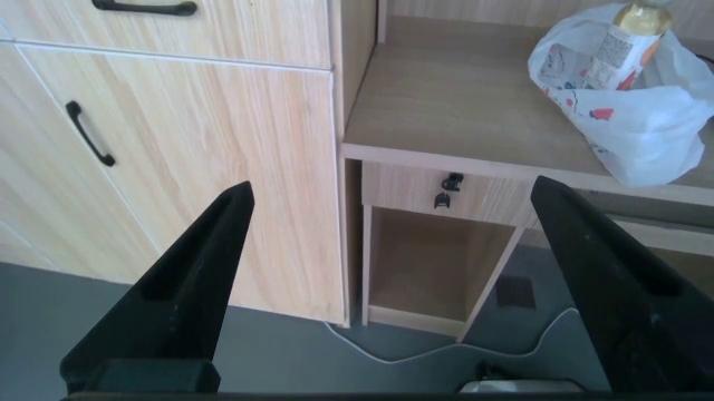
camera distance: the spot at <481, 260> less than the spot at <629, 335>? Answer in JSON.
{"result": false}
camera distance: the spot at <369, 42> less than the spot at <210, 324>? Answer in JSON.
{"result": false}
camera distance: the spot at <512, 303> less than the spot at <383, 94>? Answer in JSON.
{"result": false}
